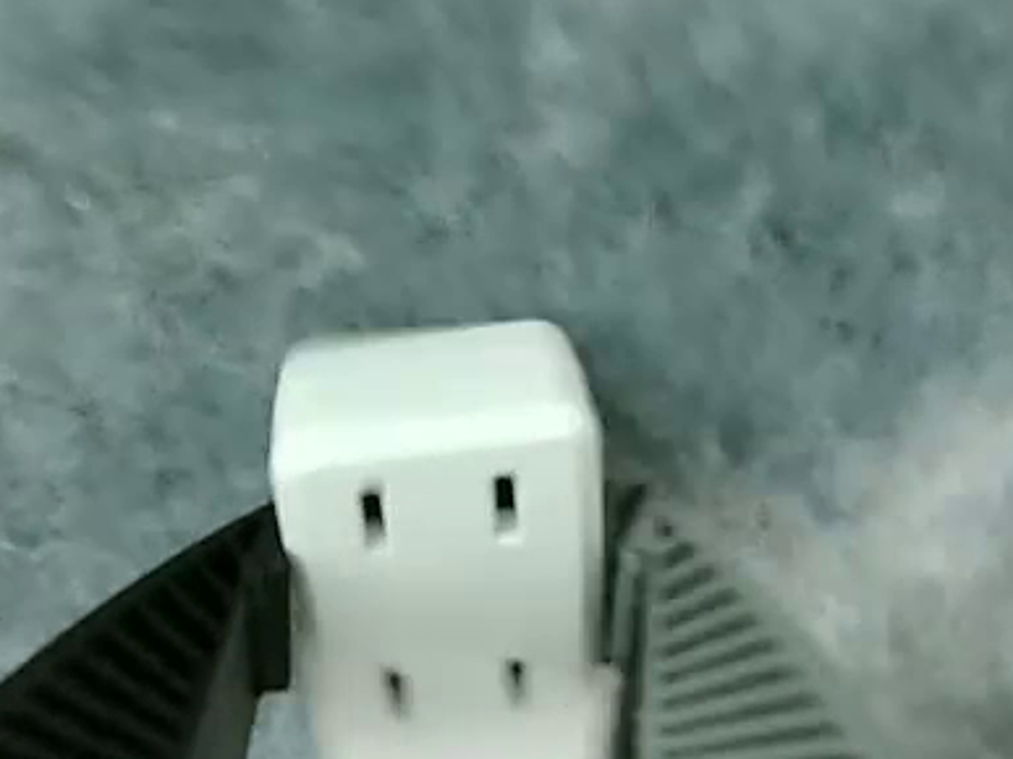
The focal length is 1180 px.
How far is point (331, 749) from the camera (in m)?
0.125
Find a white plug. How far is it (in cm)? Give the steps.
Position in the image: (438, 454)
Opposite edges: (296, 585), (601, 557)
Apparent span = sqrt((601 - 296)^2 + (585 - 557)^2) = 306 px
True span: about 2.9 cm
Depth = focal length * true span / apparent span = 1180 * 2.9 / 306 = 11.2 cm
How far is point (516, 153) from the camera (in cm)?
10.8
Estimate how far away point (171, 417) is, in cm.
12.2
